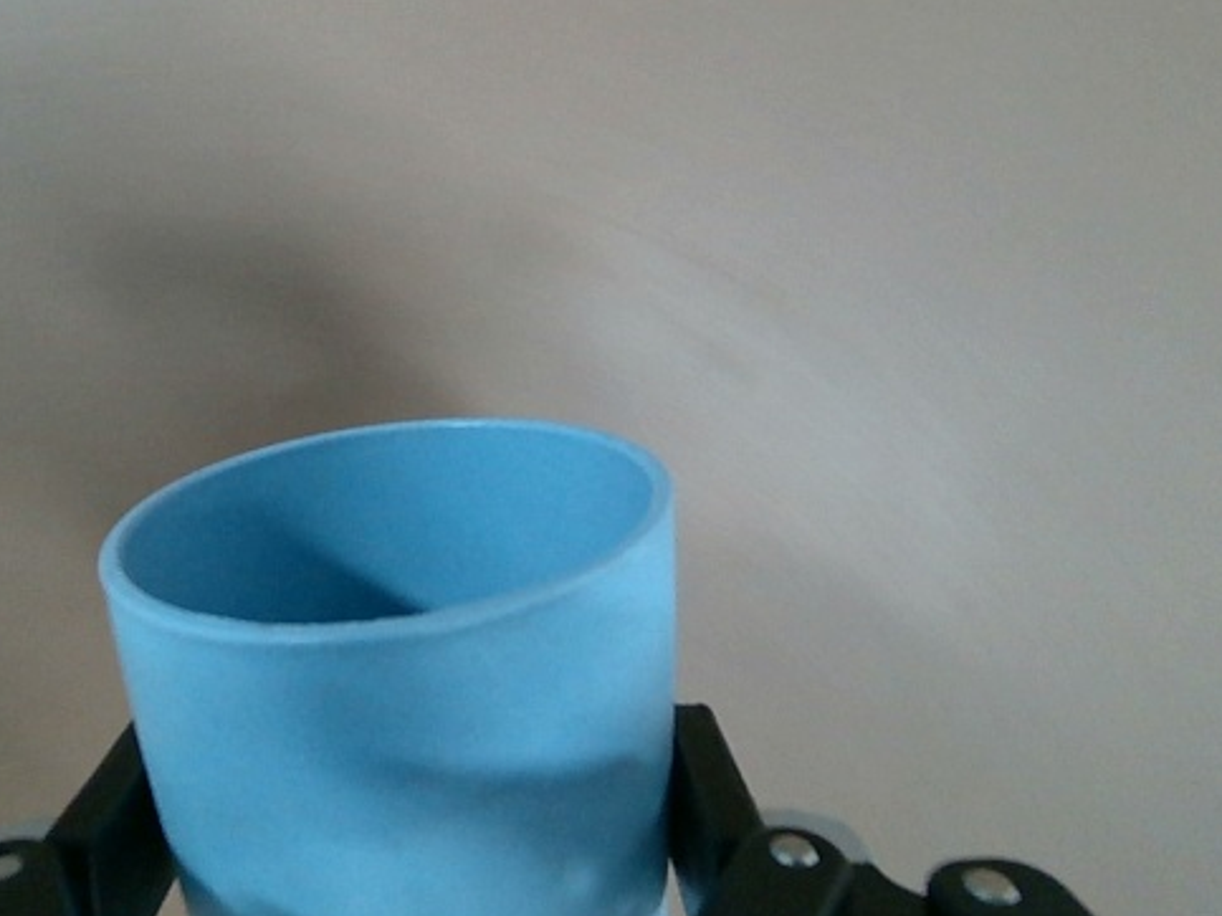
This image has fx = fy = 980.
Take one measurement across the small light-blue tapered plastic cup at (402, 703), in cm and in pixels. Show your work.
True size ≈ 7.0 cm
Endpoints: (130, 703), (671, 703)
Size in pixels = 671 − 130 = 541 px
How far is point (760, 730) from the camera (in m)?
0.288
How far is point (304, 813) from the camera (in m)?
0.112
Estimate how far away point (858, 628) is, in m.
0.285
